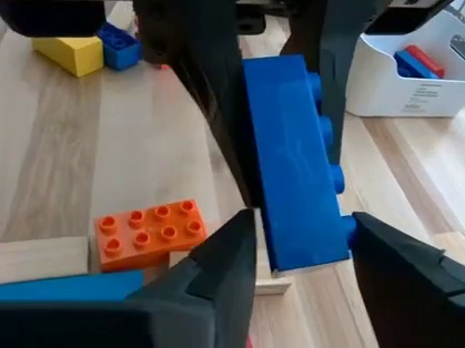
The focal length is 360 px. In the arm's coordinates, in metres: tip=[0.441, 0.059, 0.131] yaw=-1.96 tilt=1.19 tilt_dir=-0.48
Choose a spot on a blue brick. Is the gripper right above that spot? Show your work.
Blue brick: pixel (306, 227)
Going straight down, the gripper lands at: (306, 225)
Gap right in the image ≈ -0.004 m
Gap up in the image ≈ -0.009 m
Image right, in the arm's axes = (cos(yaw), sin(yaw)) = (cos(-1.96), sin(-1.96)) = (-0.379, -0.925)
Image up, in the arm's axes = (-sin(yaw), cos(yaw)) = (0.925, -0.379)
Move = gap right · image right + gap up · image up = -0.004 · (-0.379, -0.925) + (-0.009) · (0.925, -0.379) = (-0.007, 0.007) m
New position = tip + move = (0.441, 0.059) + (-0.007, 0.007) = (0.434, 0.066) m
Length of the move = √((-0.007)² + 0.007²) = 0.010 m
Lined up (within 0.02 m)? 0.010 < 0.02, so yes
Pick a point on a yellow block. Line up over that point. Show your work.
Yellow block: pixel (74, 52)
Going straight down, the gripper lands at: (306, 225)
Gap right in the image ≈ -0.165 m
Gap up in the image ≈ 0.225 m
Image right, in the arm's axes = (cos(yaw), sin(yaw)) = (cos(-1.96), sin(-1.96)) = (-0.379, -0.925)
Image up, in the arm's axes = (-sin(yaw), cos(yaw)) = (0.925, -0.379)
Move = gap right · image right + gap up · image up = -0.165 · (-0.379, -0.925) + 0.225 · (0.925, -0.379) = (0.271, 0.067) m
New position = tip + move = (0.441, 0.059) + (0.271, 0.067) = (0.712, 0.126) m
Length of the move = √(0.271² + 0.067²) = 0.279 m
Lined up already (within 0.02 m)? 0.279 ≥ 0.02, so no
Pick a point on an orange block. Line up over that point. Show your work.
Orange block: pixel (139, 234)
Going straight down, the gripper lands at: (306, 225)
Gap right in the image ≈ -0.067 m
Gap up in the image ≈ 0.060 m, after correcting for the viewing angle (in raw pixels, the point is below the landing spot)
Image right, in the arm's axes = (cos(yaw), sin(yaw)) = (cos(-1.96), sin(-1.96)) = (-0.379, -0.925)
Image up, in the arm's axes = (-sin(yaw), cos(yaw)) = (0.925, -0.379)
Move = gap right · image right + gap up · image up = -0.067 · (-0.379, -0.925) + 0.060 · (0.925, -0.379) = (0.081, 0.039) m
New position = tip + move = (0.441, 0.059) + (0.081, 0.039) = (0.522, 0.098) m
Length of the move = √(0.081² + 0.039²) = 0.090 m
Lined up already (within 0.02 m)? 0.090 ≥ 0.02, so no
